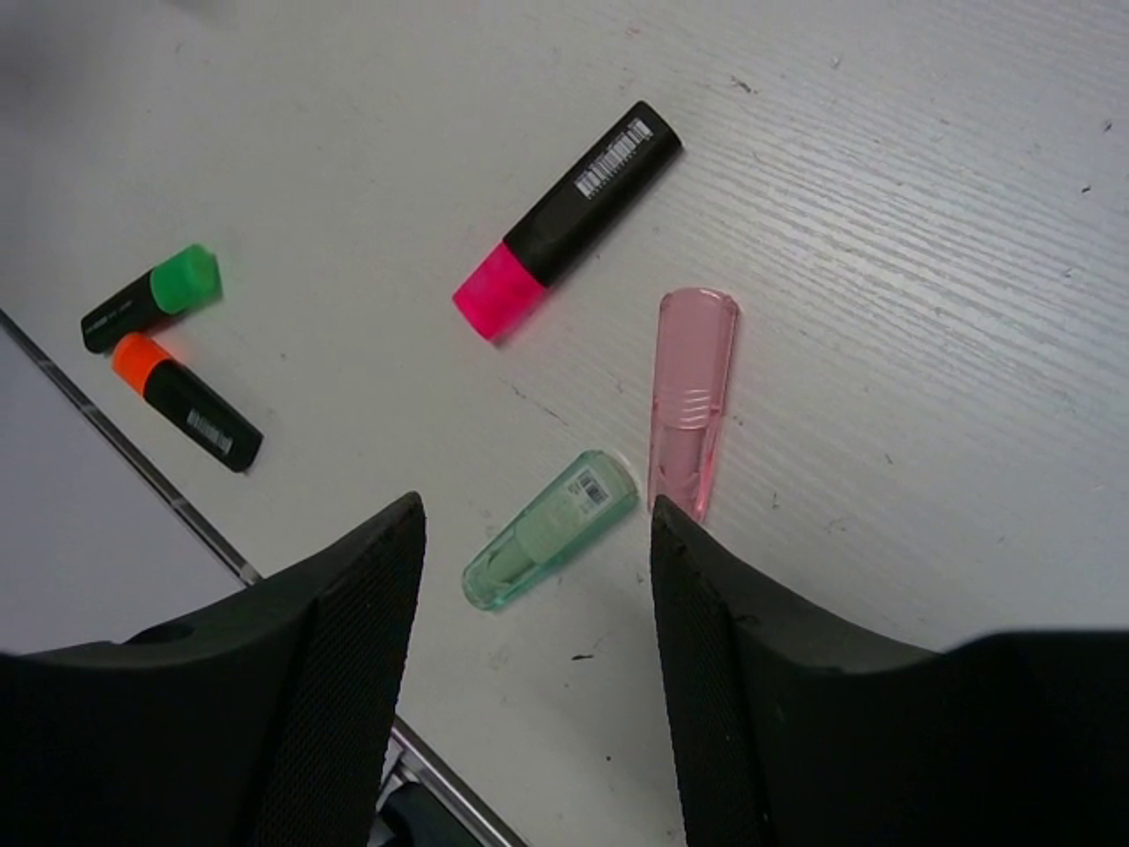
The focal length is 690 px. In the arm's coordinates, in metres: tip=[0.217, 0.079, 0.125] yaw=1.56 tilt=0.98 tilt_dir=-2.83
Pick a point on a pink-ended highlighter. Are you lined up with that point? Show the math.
Pink-ended highlighter: at (695, 316)
Where the gripper would land if lowered vertically: (670, 488)
Gap right in the image: about 0.009 m
Gap up in the image: about 0.059 m
Image right, in the arm's axes = (cos(yaw), sin(yaw)) = (cos(1.56), sin(1.56)) = (0.011, 1.000)
Image up, in the arm's axes = (-sin(yaw), cos(yaw)) = (-1.000, 0.011)
Move = gap right * image right + gap up * image up = 0.009 * (0.011, 1.000) + 0.059 * (-1.000, 0.011) = (-0.059, 0.010) m
New position = tip + move = (0.217, 0.079) + (-0.059, 0.010) = (0.158, 0.089) m
Distance to move = sqrt((-0.059)^2 + 0.010^2) = 0.060 m
Lined up (within 0.02 m)? 0.060 >= 0.02, so no
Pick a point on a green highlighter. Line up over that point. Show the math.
Green highlighter: at (182, 283)
Where the gripper would land if lowered vertically: (670, 488)
Gap right in the image: about -0.254 m
Gap up in the image: about 0.095 m
Image right, in the arm's axes = (cos(yaw), sin(yaw)) = (cos(1.56), sin(1.56)) = (0.011, 1.000)
Image up, in the arm's axes = (-sin(yaw), cos(yaw)) = (-1.000, 0.011)
Move = gap right * image right + gap up * image up = -0.254 * (0.011, 1.000) + 0.095 * (-1.000, 0.011) = (-0.098, -0.253) m
New position = tip + move = (0.217, 0.079) + (-0.098, -0.253) = (0.119, -0.174) m
Distance to move = sqrt((-0.098)^2 + (-0.253)^2) = 0.271 m
Lined up to begin with (within 0.02 m)? 0.271 >= 0.02, so no
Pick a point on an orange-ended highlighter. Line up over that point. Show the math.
Orange-ended highlighter: at (163, 380)
Where the gripper would land if lowered vertically: (670, 488)
Gap right in the image: about -0.269 m
Gap up in the image: about 0.046 m
Image right, in the arm's axes = (cos(yaw), sin(yaw)) = (cos(1.56), sin(1.56)) = (0.011, 1.000)
Image up, in the arm's axes = (-sin(yaw), cos(yaw)) = (-1.000, 0.011)
Move = gap right * image right + gap up * image up = -0.269 * (0.011, 1.000) + 0.046 * (-1.000, 0.011) = (-0.049, -0.268) m
New position = tip + move = (0.217, 0.079) + (-0.049, -0.268) = (0.168, -0.189) m
Distance to move = sqrt((-0.049)^2 + (-0.268)^2) = 0.272 m
Lined up to begin with (within 0.02 m)? 0.272 >= 0.02, so no
